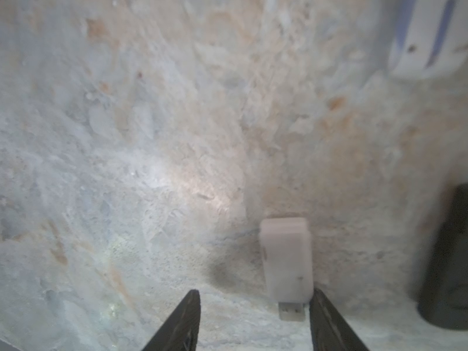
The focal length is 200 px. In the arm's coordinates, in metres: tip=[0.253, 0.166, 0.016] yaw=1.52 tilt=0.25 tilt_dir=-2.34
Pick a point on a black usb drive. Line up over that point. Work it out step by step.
Black usb drive: pixel (467, 252)
Where the gripper would land: (257, 288)
Gap right in the image ≈ 0.075 m
Gap up in the image ≈ 0.036 m
Image right, in the arm's axes = (cos(yaw), sin(yaw)) = (cos(1.52), sin(1.52)) = (0.051, 0.999)
Image up, in the arm's axes = (-sin(yaw), cos(yaw)) = (-0.999, 0.051)
Move = gap right · image right + gap up · image up = 0.075 · (0.051, 0.999) + 0.036 · (-0.999, 0.051) = (-0.032, 0.077) m
Goal = tip + move = (0.253, 0.166) + (-0.032, 0.077) = (0.221, 0.243) m
Distance to move = √((-0.032)² + 0.077²) = 0.083 m
Lined up before moving (within 0.02 m)? 0.083 ≥ 0.02, so no
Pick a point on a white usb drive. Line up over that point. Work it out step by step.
White usb drive: pixel (286, 258)
Where the gripper would land: (257, 288)
Gap right in the image ≈ 0.014 m
Gap up in the image ≈ 0.025 m
Image right, in the arm's axes = (cos(yaw), sin(yaw)) = (cos(1.52), sin(1.52)) = (0.051, 0.999)
Image up, in the arm's axes = (-sin(yaw), cos(yaw)) = (-0.999, 0.051)
Move = gap right · image right + gap up · image up = 0.014 · (0.051, 0.999) + 0.025 · (-0.999, 0.051) = (-0.024, 0.015) m
Goal = tip + move = (0.253, 0.166) + (-0.024, 0.015) = (0.229, 0.181) m
Distance to move = √((-0.024)² + 0.015²) = 0.028 m
Lined up before moving (within 0.02 m)? 0.028 ≥ 0.02, so no
